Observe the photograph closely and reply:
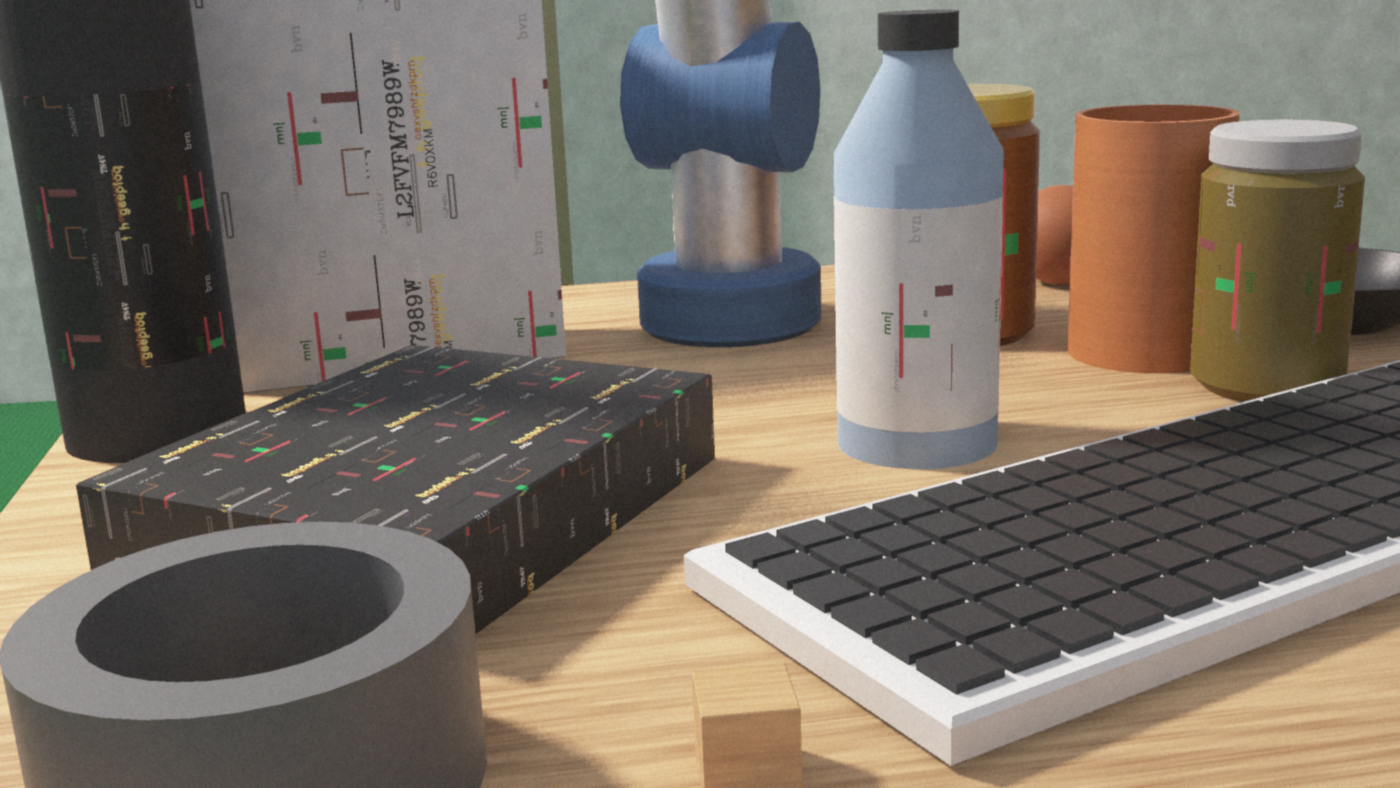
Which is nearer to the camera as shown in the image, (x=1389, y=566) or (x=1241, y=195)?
(x=1389, y=566)

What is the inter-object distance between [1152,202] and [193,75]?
412 millimetres

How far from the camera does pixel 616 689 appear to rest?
0.407 metres

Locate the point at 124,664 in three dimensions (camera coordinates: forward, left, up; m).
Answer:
(0.371, 0.145, -0.068)

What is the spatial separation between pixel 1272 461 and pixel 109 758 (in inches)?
15.07

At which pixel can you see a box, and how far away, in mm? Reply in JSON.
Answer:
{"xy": [429, 462], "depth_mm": 487}

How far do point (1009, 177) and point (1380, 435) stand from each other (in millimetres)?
227

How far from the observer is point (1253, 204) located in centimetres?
59.8

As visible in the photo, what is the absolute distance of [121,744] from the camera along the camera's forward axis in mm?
306

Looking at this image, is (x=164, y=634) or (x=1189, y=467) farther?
(x=1189, y=467)

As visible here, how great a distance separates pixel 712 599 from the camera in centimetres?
45.3

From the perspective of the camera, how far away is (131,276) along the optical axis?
0.590 metres

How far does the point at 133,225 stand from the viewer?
0.586 metres

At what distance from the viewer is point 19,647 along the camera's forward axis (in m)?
0.338

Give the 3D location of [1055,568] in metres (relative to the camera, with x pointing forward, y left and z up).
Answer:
(0.432, -0.104, -0.051)

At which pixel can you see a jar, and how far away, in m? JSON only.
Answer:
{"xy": [1276, 256], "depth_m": 0.599}

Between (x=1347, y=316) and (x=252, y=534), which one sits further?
(x=1347, y=316)

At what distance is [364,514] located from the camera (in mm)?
444

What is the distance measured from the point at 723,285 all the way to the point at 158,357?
0.271 m
